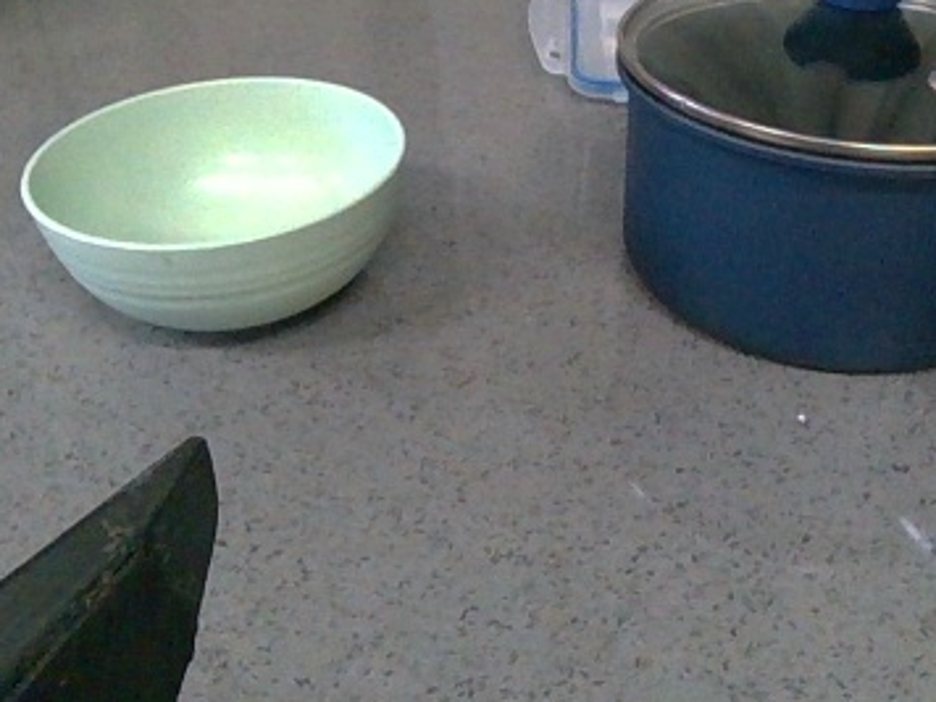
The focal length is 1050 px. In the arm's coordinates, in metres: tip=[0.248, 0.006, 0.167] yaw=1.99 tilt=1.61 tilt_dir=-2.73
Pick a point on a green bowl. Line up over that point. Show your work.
Green bowl: at (219, 195)
Spot straight below the gripper: below the picture
Offset right in the picture ≈ -0.143 m
Offset up in the picture ≈ 0.307 m
Picture right, in the arm's axes = (cos(yaw), sin(yaw)) = (cos(1.99), sin(1.99)) = (-0.407, 0.913)
Picture up, in the arm's axes = (-sin(yaw), cos(yaw)) = (-0.913, -0.407)
Move = offset right × picture right + offset up × picture up = -0.143 × (-0.407, 0.913) + 0.307 × (-0.913, -0.407) = (-0.222, -0.256) m
Goal = tip + move = (0.248, 0.006) + (-0.222, -0.256) = (0.026, -0.250) m
Length of the move = √((-0.222)² + (-0.256)²) = 0.339 m
Lined up to begin with (within 0.02 m)? 0.339 ≥ 0.02, so no
